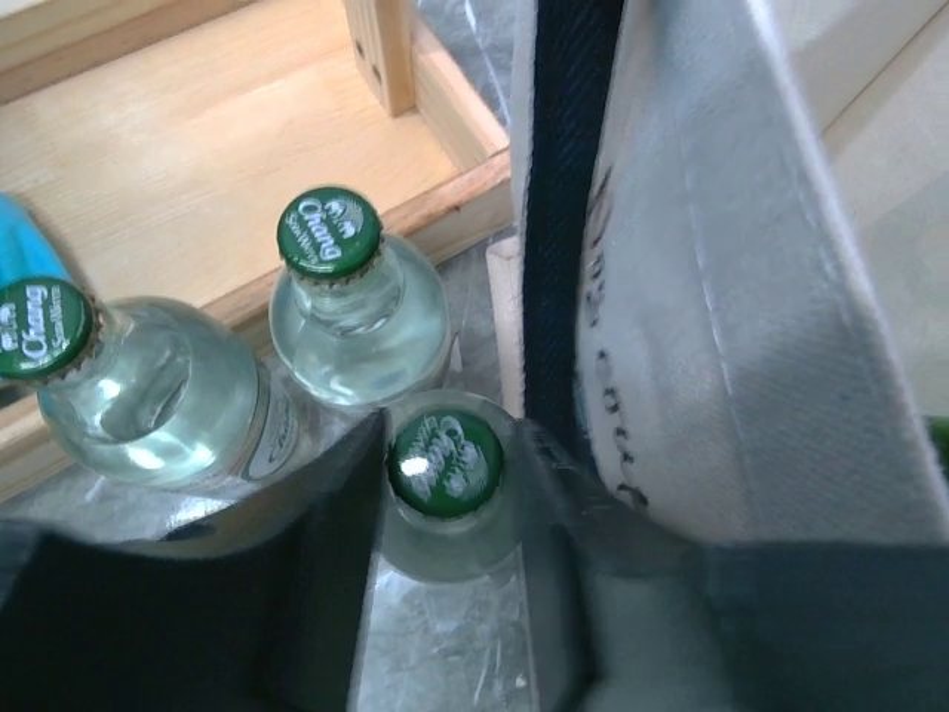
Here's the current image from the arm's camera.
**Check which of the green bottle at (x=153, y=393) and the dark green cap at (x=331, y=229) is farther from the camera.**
the green bottle

